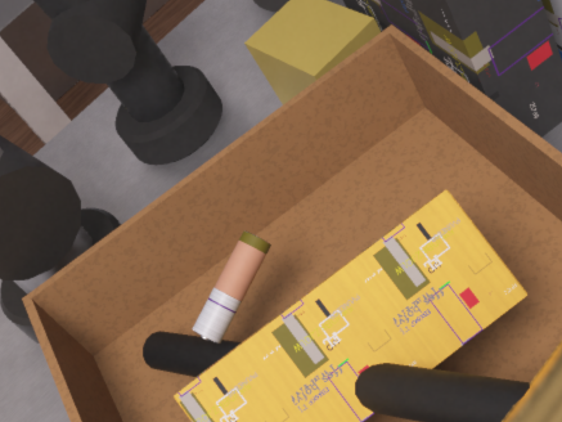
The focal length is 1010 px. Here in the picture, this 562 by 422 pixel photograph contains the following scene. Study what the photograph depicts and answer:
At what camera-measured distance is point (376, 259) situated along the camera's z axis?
48.9cm

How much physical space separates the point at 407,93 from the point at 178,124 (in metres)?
0.18

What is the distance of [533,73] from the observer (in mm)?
610

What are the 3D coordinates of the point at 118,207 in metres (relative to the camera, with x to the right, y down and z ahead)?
(-0.127, -0.003, 0.792)

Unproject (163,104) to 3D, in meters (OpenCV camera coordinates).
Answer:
(-0.090, -0.082, 0.776)

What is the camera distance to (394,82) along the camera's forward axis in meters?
0.68

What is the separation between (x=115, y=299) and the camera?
67.7 cm

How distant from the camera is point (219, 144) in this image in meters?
0.79

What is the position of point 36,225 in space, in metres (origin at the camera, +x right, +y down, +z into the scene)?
(-0.158, 0.010, 0.655)

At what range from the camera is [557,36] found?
0.65 metres

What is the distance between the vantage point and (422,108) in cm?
70.5

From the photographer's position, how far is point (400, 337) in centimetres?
48.6

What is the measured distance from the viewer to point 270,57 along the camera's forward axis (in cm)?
71.2
